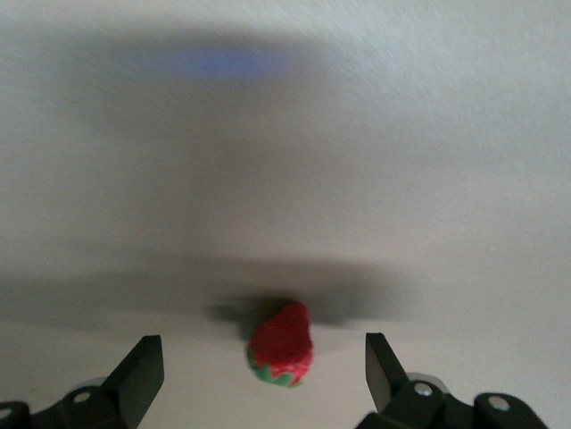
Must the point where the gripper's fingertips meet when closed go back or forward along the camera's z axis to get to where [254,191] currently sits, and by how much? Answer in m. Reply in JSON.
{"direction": "back", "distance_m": 0.020}

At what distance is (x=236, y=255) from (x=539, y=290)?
148 mm

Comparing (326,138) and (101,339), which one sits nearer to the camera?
(326,138)

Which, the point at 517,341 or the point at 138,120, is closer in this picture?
the point at 138,120

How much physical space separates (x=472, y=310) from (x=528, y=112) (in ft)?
0.315

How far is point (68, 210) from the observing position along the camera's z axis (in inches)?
5.74

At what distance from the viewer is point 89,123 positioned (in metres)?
0.132

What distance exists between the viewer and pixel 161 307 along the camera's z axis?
16.8 centimetres

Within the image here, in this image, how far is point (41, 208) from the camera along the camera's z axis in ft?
0.476

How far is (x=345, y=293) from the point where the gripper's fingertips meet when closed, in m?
0.045

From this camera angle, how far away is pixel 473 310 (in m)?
0.172

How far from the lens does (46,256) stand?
0.507 ft

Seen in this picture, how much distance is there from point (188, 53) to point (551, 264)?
184 mm

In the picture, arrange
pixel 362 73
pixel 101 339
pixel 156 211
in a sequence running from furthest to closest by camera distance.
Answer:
pixel 101 339, pixel 156 211, pixel 362 73

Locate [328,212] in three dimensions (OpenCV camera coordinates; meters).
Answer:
(0.018, -0.002, 0.149)

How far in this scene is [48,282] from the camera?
16.0 cm

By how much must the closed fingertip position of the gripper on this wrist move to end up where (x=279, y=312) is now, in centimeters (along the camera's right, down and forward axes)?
(0.7, -1.4, 0.0)

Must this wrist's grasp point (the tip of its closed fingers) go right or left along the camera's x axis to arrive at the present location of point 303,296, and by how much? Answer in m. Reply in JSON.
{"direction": "right", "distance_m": 0.019}

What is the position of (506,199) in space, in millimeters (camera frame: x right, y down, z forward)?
(94, -7, 148)

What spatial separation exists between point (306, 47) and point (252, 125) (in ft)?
0.112

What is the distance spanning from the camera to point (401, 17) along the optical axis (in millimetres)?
119

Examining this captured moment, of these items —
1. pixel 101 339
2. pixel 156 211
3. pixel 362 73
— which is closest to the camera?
pixel 362 73

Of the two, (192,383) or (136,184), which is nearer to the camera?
(136,184)

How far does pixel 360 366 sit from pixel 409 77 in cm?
14.6

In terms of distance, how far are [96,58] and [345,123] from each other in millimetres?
94

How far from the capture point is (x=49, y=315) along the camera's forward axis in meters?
0.168

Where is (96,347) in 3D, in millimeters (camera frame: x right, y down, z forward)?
(-99, 68, 177)
